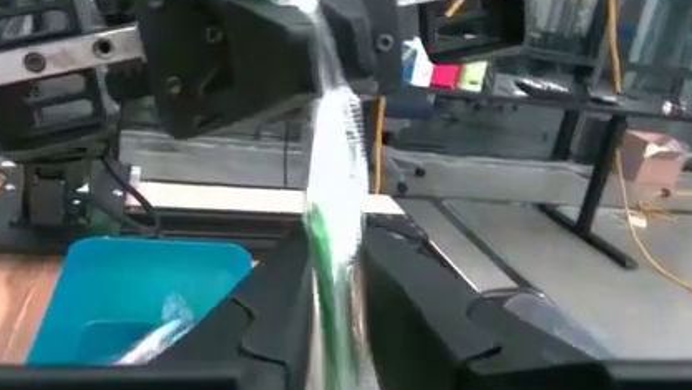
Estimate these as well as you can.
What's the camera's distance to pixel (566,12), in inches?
The depth is 145.5 inches.
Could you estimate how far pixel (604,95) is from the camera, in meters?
The depth is 2.681 meters.
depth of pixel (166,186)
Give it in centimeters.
Depth: 63.8 centimeters.
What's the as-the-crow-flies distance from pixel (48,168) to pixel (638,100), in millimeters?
approx 2877 millimeters
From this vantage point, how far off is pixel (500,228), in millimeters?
Approximately 3031 millimeters.
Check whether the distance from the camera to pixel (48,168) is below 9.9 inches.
No.
